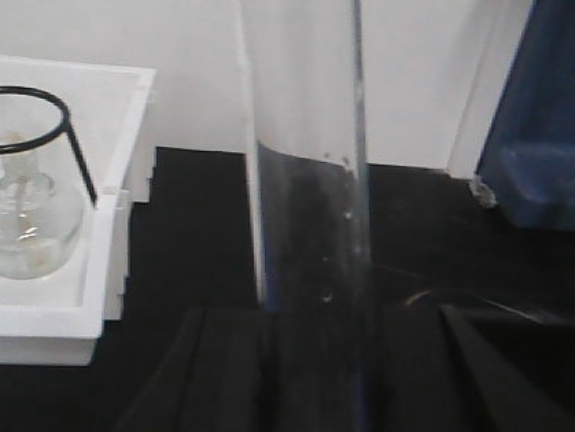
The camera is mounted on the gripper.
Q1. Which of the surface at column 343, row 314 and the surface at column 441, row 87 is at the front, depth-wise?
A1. The surface at column 343, row 314

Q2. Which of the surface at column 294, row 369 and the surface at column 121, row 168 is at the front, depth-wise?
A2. The surface at column 294, row 369

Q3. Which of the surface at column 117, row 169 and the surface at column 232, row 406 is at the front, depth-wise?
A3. The surface at column 232, row 406

